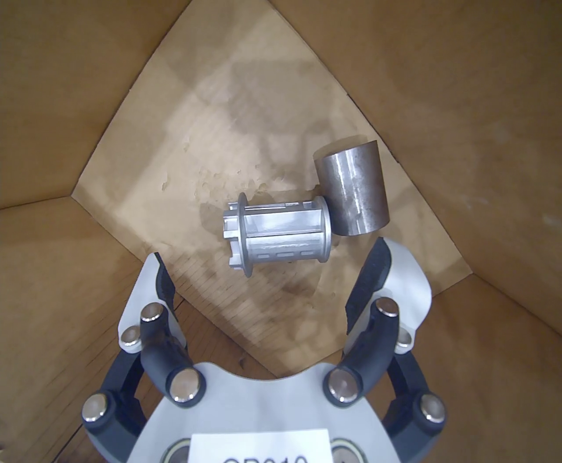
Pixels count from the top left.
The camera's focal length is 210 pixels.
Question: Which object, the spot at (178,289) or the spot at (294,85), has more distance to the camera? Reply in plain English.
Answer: The spot at (178,289) is farther.

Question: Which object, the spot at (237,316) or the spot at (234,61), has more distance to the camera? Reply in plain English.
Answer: The spot at (237,316) is farther.

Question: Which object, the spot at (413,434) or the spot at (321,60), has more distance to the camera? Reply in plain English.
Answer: The spot at (321,60) is farther.

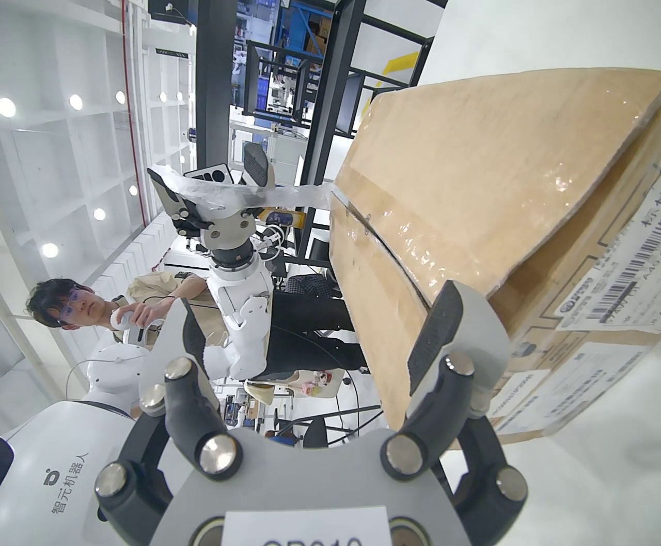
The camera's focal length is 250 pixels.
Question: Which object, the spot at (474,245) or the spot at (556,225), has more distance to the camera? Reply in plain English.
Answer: The spot at (474,245) is farther.

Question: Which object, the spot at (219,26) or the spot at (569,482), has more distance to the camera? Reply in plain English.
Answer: The spot at (219,26) is farther.

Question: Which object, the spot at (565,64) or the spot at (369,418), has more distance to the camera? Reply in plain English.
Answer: The spot at (369,418) is farther.

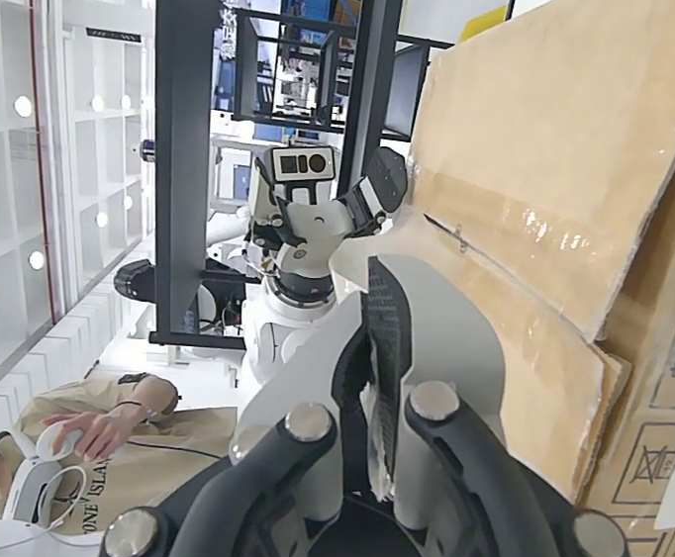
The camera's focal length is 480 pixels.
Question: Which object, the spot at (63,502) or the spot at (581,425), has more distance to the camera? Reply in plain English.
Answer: The spot at (63,502) is farther.

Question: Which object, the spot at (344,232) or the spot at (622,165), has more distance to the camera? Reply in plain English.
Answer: The spot at (344,232) is farther.

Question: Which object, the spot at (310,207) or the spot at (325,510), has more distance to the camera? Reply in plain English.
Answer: The spot at (310,207) is farther.

